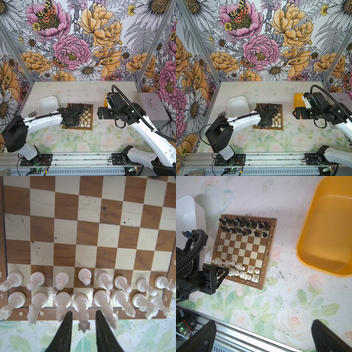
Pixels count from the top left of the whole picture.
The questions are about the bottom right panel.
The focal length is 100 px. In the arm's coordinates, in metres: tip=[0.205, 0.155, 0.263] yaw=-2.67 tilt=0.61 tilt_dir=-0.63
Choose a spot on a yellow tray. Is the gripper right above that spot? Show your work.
Yellow tray: at (346, 221)
Where the gripper would land: (285, 289)
Error right in the picture ~ 0.185 m
Error up in the picture ~ 0.195 m
Picture right, in the arm's axes = (cos(yaw), sin(yaw)) = (cos(-2.67), sin(-2.67)) = (-0.891, -0.454)
Picture up, in the arm's axes = (-sin(yaw), cos(yaw)) = (0.454, -0.891)
Move = error right * picture right + error up * picture up = 0.185 * (-0.891, -0.454) + 0.195 * (0.454, -0.891) = (-0.076, -0.258) m
Goal = tip + move = (0.205, 0.155) + (-0.076, -0.258) = (0.129, -0.103) m
Length of the move = sqrt((-0.076)**2 + (-0.258)**2) = 0.269 m
Lined up (within 0.02 m)? 0.269 >= 0.02, so no
